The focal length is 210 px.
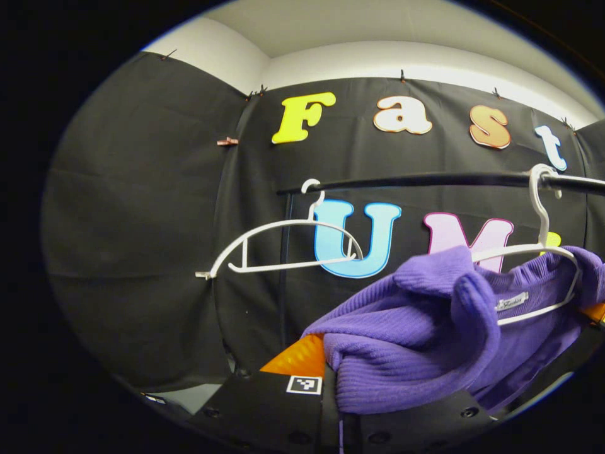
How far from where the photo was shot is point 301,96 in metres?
0.857

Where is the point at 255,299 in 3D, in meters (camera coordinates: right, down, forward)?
(-0.219, 0.356, 0.826)

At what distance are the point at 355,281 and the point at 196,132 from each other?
1.046 meters

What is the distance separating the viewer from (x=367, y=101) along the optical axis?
703 mm

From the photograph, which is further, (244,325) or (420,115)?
(244,325)

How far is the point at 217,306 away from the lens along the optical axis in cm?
89.8

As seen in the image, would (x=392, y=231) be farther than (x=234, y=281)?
No

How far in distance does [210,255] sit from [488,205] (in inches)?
45.37

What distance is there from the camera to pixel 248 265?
85.9cm

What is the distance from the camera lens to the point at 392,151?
635mm

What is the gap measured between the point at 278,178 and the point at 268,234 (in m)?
0.270

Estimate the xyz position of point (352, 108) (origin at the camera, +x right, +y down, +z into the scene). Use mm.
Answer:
(193, -597, 728)

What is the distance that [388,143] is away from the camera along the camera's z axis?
64.4 cm

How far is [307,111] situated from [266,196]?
0.500 meters

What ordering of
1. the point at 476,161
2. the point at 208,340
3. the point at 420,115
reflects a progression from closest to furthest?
the point at 476,161 → the point at 420,115 → the point at 208,340

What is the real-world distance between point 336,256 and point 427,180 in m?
0.514

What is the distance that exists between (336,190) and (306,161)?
497 mm

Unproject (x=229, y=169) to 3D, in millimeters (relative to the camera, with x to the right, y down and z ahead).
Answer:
(-376, -324, 934)

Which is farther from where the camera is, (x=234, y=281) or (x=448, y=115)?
(x=234, y=281)

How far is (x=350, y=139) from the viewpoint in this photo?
0.711 metres

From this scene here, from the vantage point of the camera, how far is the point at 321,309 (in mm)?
684

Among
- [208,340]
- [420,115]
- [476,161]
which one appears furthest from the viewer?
[208,340]

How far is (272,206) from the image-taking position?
827 mm
